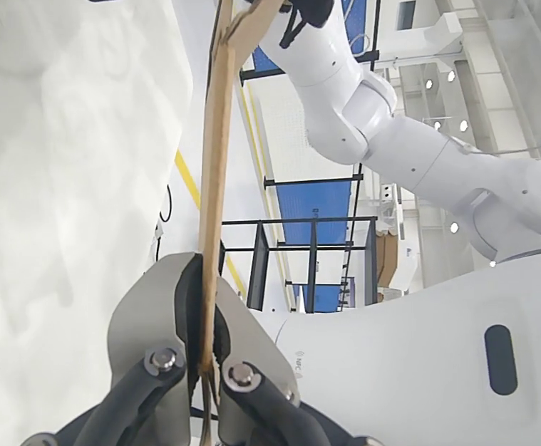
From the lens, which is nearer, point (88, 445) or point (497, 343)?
point (88, 445)

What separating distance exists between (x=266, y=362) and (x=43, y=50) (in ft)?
1.04

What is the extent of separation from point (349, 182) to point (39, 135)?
380.1 centimetres

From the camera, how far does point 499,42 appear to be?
16.478ft

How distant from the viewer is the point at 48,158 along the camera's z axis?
27.1 cm

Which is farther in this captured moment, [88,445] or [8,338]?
[8,338]

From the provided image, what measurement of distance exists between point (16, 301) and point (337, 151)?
1.433 feet

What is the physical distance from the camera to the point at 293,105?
3610mm

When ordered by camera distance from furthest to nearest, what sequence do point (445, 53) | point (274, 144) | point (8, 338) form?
point (445, 53) > point (274, 144) > point (8, 338)

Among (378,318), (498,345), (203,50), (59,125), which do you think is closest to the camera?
(59,125)

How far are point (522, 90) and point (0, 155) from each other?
5.67m

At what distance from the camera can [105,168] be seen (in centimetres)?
35.7

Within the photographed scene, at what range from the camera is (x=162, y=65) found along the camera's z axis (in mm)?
520

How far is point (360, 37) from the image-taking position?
3.00 m

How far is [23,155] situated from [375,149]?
0.44 m

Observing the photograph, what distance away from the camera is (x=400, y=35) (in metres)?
5.42

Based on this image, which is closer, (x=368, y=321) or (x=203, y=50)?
(x=368, y=321)

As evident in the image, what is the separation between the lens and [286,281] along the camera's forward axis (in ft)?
16.12

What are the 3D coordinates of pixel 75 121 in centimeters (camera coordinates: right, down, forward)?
(-18.2, -9.8, 31.1)

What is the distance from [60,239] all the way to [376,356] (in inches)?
15.12

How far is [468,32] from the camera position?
17.248ft

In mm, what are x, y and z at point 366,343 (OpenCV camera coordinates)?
(125, 155, 451)

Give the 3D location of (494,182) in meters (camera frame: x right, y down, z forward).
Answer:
(0.297, -0.052, 0.520)
